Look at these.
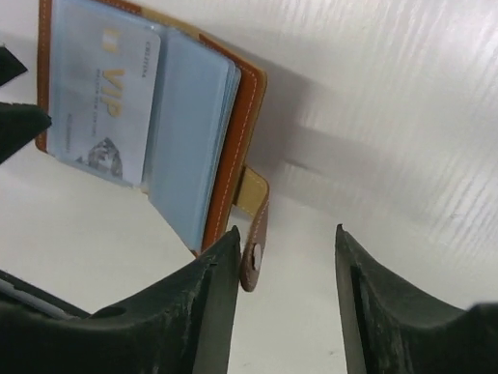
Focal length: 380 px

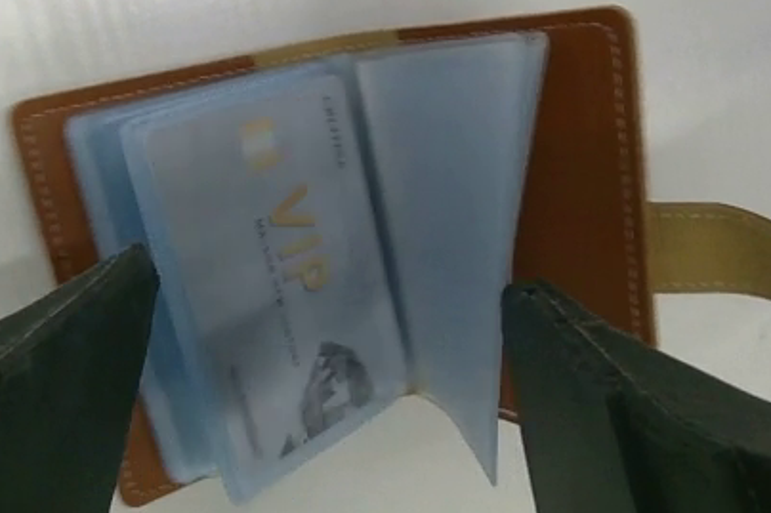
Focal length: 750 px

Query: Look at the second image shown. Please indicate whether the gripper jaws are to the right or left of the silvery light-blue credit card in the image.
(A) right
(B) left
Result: A
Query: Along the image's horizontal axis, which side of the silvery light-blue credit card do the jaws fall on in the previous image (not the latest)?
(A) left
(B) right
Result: B
